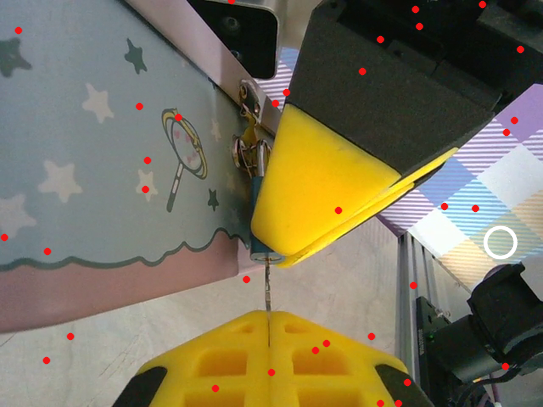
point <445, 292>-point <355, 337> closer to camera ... point <355, 337>
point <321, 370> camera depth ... 7.4 centimeters
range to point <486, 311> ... 35.7 centimeters
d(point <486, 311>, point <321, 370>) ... 37.1 centimeters
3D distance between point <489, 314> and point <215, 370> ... 38.5 centimeters
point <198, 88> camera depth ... 9.1 centimeters
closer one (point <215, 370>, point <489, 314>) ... point <215, 370>
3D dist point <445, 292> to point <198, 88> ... 63.4 centimeters
